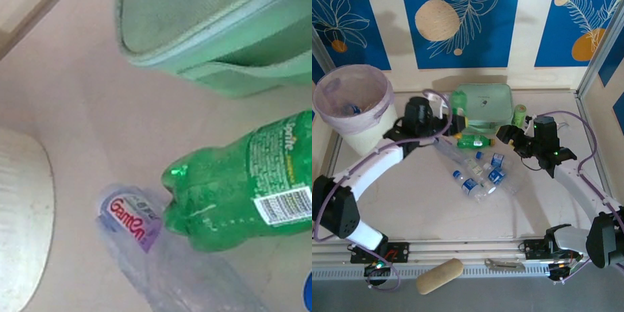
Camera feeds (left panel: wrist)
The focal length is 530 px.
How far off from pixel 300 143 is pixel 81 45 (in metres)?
0.381

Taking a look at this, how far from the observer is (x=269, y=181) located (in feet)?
0.850

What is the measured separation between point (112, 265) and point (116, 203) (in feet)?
0.329

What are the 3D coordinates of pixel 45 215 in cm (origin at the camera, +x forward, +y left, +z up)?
(55.3, 11.5, -6.3)

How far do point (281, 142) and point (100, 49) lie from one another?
1.076 ft

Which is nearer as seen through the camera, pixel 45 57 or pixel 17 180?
pixel 17 180

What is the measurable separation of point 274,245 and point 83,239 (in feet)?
0.770

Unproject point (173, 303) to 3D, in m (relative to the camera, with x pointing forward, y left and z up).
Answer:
(0.310, -0.010, -0.088)

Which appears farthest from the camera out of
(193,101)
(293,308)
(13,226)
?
(13,226)

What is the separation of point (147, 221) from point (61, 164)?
0.240 meters

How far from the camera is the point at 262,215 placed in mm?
268

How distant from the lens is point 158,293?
1.051 ft

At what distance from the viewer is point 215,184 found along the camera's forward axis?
11.33 inches

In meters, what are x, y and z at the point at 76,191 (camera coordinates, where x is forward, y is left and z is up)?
(0.534, 0.080, -0.036)

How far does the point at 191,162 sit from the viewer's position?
1.008 feet

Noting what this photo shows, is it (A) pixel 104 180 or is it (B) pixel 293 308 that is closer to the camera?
(B) pixel 293 308

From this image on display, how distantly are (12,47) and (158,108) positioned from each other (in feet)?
1.233

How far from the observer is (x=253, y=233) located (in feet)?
0.927

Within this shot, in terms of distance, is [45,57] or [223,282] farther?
[45,57]

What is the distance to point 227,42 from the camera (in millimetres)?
285

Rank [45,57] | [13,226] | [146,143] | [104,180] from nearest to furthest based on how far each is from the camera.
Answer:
[146,143] → [104,180] → [13,226] → [45,57]

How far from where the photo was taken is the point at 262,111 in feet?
1.165

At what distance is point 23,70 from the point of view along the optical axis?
0.704m
